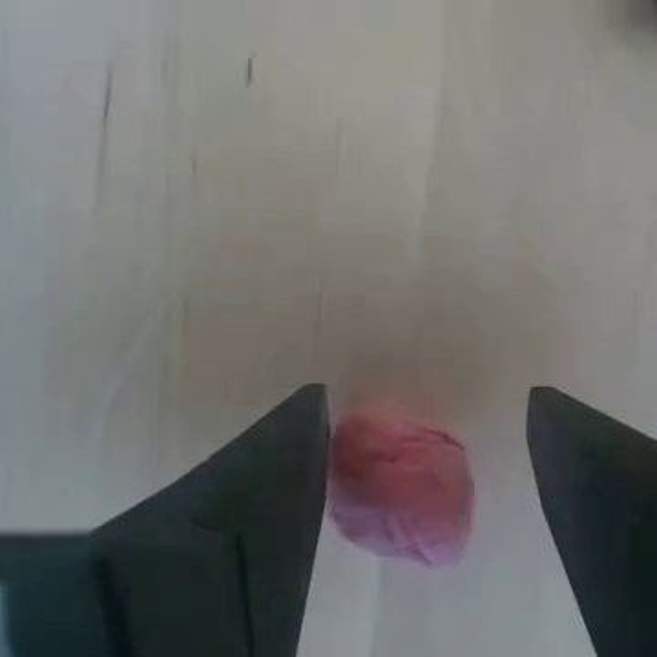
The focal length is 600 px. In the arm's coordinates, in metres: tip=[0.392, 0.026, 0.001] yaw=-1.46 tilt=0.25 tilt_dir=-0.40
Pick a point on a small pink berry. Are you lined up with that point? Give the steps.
Small pink berry: at (402, 482)
Where the gripper would land: (423, 430)
Offset right in the image ≈ -0.006 m
Offset up in the image ≈ -0.005 m
Image right, in the arm's axes = (cos(yaw), sin(yaw)) = (cos(-1.46), sin(-1.46)) = (0.111, -0.994)
Image up, in the arm's axes = (-sin(yaw), cos(yaw)) = (0.994, 0.111)
Move = offset right · image right + offset up · image up = -0.006 · (0.111, -0.994) + (-0.005) · (0.994, 0.111) = (-0.006, 0.005) m
New position = tip + move = (0.392, 0.026) + (-0.006, 0.005) = (0.386, 0.031) m
Distance to move = √((-0.006)² + 0.005²) = 0.008 m
Lined up (within 0.02 m)? 0.008 < 0.02, so yes
